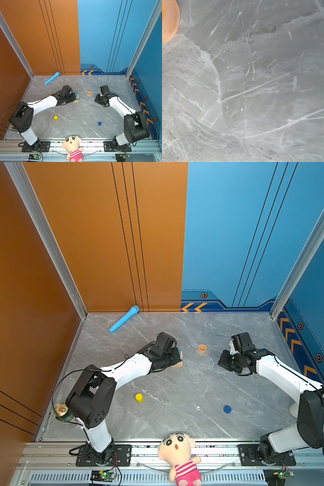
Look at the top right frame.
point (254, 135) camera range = 17.0 cm
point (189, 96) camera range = 18.3 cm
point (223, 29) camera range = 17.3 cm
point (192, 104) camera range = 18.2 cm
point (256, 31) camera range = 16.7 cm
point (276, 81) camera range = 16.5 cm
